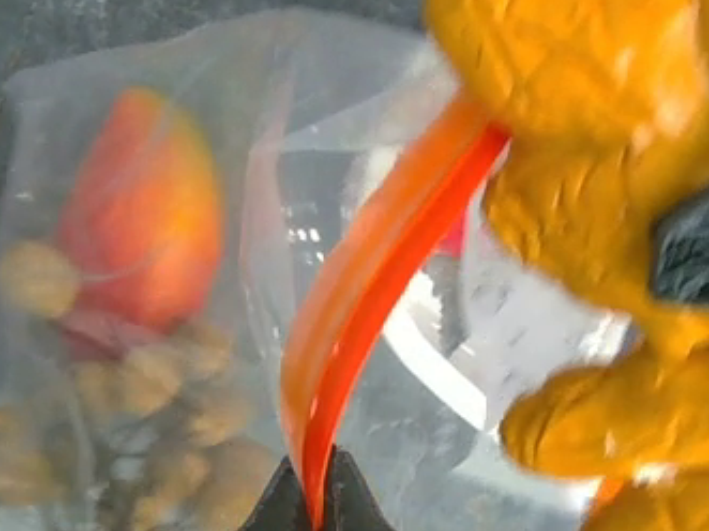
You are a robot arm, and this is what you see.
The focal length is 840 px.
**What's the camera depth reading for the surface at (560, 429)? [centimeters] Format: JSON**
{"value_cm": 15.9}

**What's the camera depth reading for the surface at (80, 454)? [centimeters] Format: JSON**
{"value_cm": 35.2}

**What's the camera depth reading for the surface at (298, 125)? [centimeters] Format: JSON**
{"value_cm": 37.2}

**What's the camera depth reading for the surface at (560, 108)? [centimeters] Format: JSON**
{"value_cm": 13.3}

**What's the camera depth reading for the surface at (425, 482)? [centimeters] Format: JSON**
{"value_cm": 41.8}

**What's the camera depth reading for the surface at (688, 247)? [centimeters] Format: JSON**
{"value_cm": 12.7}

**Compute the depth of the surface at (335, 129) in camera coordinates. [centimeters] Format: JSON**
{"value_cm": 37.4}

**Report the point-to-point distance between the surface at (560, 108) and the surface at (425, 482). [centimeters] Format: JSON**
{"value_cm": 31.5}

